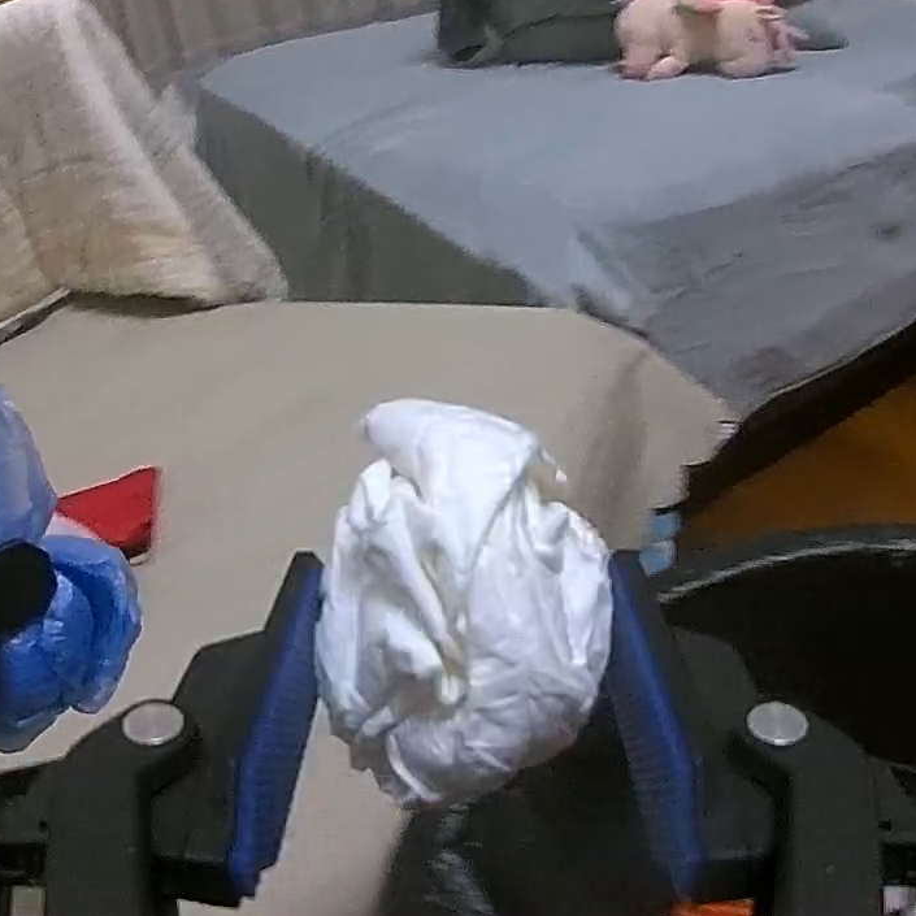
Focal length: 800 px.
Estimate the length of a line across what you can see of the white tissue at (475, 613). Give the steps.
Real span ≈ 3.8 cm
Endpoints: (326, 587), (609, 637)
Span in the image = sqrt((609 - 326)^2 + (637 - 587)^2) = 287 px
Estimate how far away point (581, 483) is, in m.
0.415
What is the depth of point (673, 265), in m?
0.818
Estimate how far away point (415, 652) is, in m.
0.087
